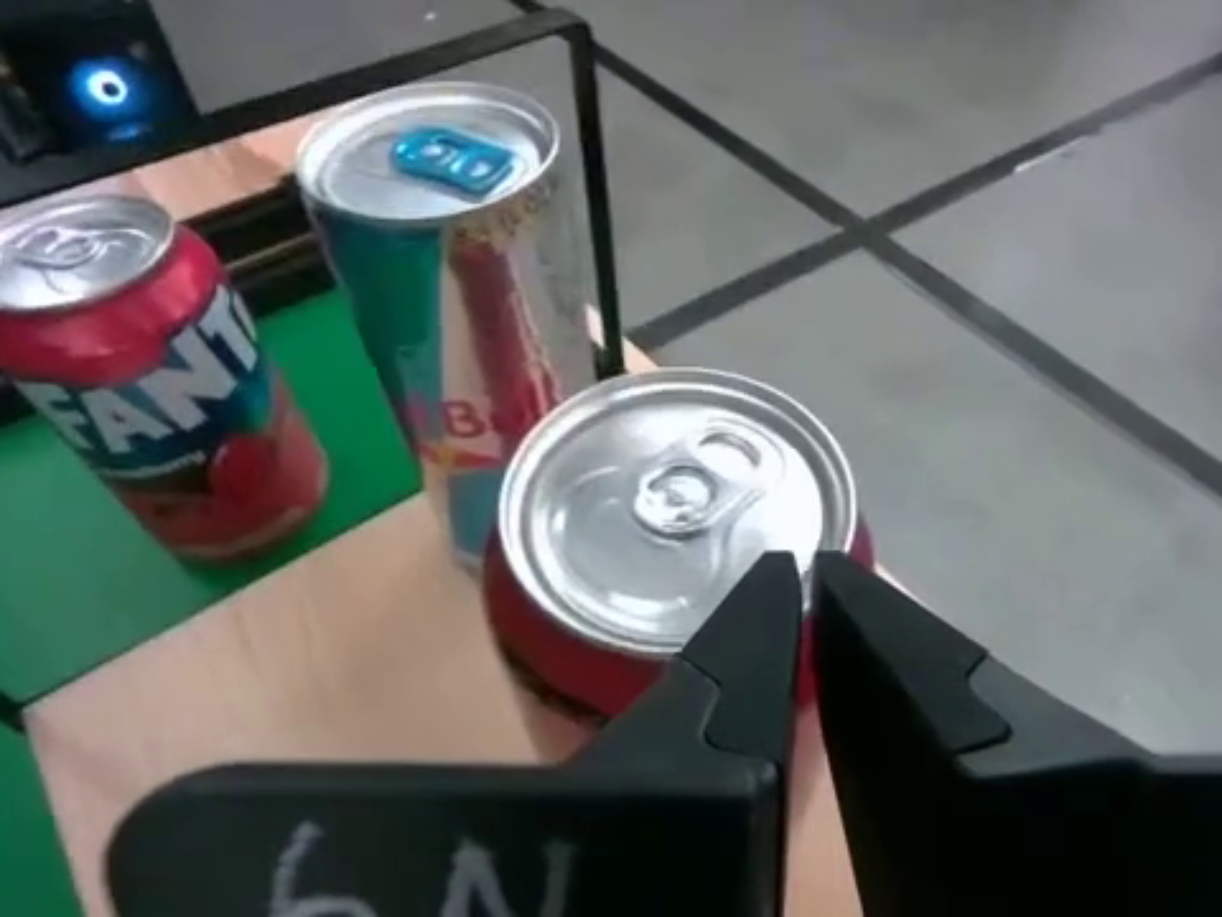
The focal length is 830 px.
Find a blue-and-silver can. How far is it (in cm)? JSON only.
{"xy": [434, 182], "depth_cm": 16.3}
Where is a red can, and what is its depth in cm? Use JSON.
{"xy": [108, 309], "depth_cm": 22.8}
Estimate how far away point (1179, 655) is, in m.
1.19
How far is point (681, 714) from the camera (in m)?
0.07
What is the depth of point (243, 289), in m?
0.39
